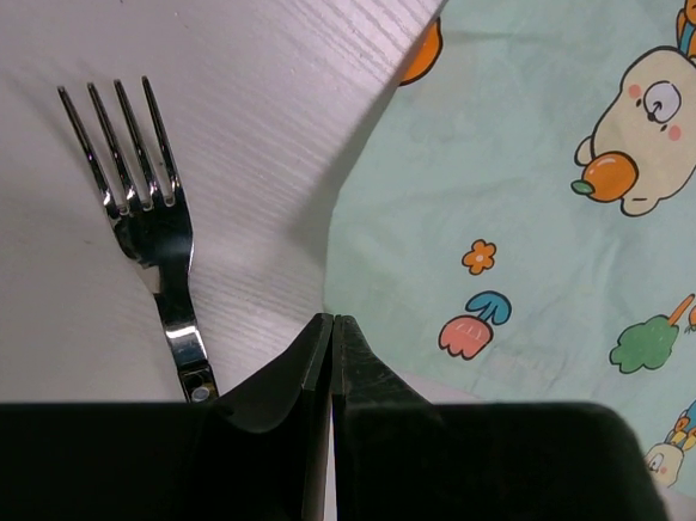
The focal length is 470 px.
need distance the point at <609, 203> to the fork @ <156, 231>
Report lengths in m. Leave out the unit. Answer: 0.203
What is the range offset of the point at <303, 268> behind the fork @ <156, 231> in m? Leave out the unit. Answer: 0.027
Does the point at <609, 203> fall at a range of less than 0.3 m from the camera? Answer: yes
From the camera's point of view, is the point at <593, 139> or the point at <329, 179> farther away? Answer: point at <593, 139>
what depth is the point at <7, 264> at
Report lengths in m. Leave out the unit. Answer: 0.144
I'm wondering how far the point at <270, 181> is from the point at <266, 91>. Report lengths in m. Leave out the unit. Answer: 0.029
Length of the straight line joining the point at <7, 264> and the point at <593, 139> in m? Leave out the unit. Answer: 0.229
